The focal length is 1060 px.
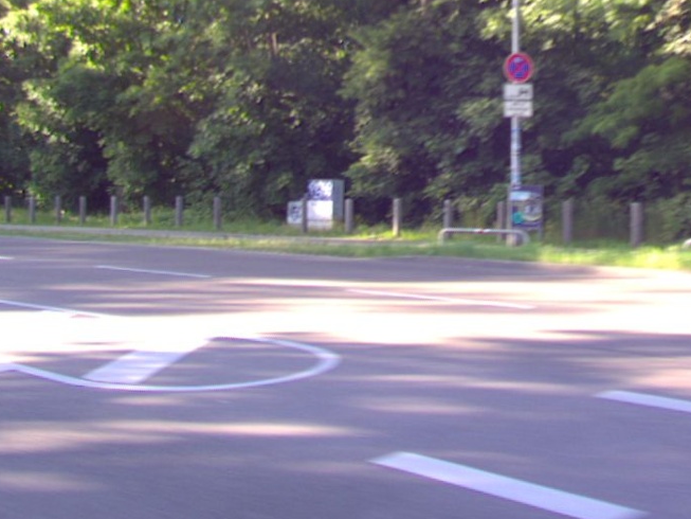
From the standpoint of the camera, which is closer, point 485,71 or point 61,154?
point 485,71

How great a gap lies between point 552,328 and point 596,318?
78 centimetres

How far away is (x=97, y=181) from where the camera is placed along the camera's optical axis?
4064 cm

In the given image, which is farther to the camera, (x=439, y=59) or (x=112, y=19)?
(x=112, y=19)

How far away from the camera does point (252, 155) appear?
98.4 feet

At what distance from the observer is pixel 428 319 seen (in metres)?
10.8

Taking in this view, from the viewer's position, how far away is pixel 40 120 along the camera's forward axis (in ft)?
132

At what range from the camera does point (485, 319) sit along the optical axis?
418 inches

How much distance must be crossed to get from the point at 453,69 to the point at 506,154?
2.74 metres

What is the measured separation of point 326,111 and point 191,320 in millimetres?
21198

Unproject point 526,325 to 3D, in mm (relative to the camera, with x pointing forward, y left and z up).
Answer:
(10173, -1759, -624)

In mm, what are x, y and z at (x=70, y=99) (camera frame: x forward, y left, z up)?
(35124, 8653, 5035)

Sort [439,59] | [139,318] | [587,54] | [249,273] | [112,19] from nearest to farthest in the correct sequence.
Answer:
1. [139,318]
2. [249,273]
3. [587,54]
4. [439,59]
5. [112,19]

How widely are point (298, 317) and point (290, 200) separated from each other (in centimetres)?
1884

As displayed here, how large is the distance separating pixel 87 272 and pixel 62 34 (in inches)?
768

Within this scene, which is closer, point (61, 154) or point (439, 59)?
point (439, 59)

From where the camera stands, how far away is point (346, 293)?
13416 millimetres

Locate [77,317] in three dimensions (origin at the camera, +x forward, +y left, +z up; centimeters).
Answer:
(1194, 280, -57)

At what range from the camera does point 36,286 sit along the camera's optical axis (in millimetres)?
15388

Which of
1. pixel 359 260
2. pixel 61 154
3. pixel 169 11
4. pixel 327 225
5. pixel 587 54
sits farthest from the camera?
pixel 61 154

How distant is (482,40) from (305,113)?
5.94 meters

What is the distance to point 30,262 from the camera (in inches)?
780

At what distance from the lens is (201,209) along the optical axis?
3484cm
